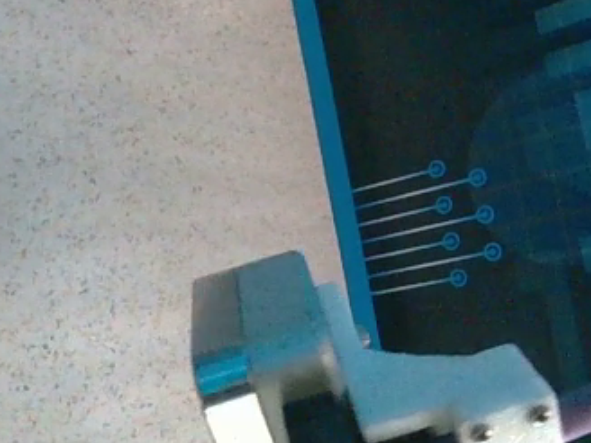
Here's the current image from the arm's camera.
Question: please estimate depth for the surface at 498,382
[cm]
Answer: 10 centimeters

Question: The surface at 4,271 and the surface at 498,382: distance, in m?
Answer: 0.33 meters

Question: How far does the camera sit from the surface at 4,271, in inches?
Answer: 15 inches

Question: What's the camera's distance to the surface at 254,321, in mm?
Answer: 121 millimeters

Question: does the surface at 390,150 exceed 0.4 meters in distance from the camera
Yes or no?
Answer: yes

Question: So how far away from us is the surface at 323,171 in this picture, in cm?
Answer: 69 centimeters

